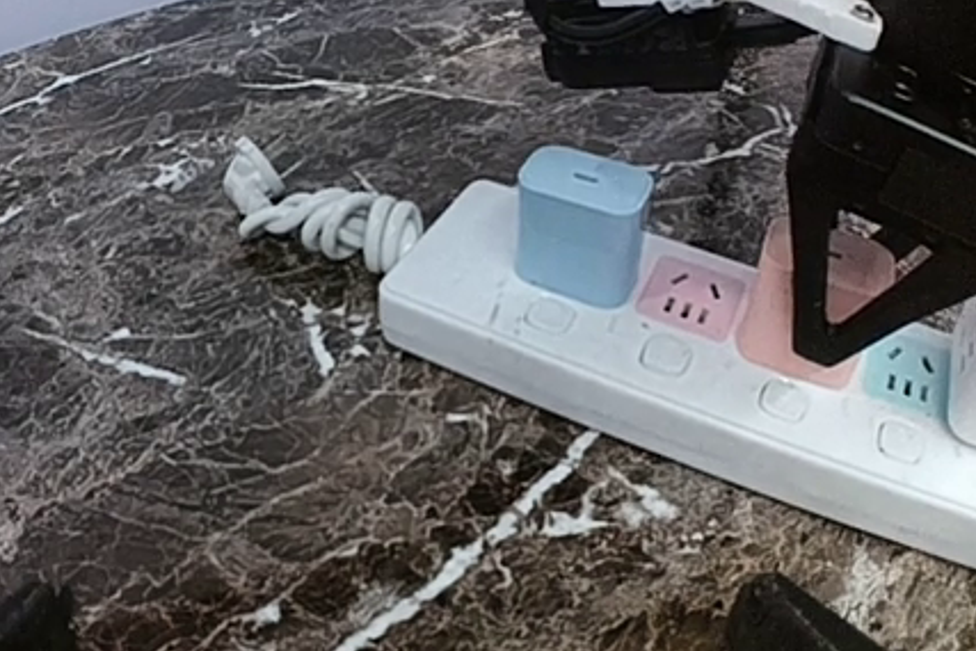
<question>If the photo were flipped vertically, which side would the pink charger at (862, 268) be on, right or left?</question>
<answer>Right</answer>
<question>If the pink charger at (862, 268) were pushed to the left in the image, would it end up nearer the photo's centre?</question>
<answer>Yes</answer>
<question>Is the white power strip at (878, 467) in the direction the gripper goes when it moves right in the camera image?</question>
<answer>Yes</answer>
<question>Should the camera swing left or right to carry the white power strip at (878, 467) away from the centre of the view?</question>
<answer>Left</answer>
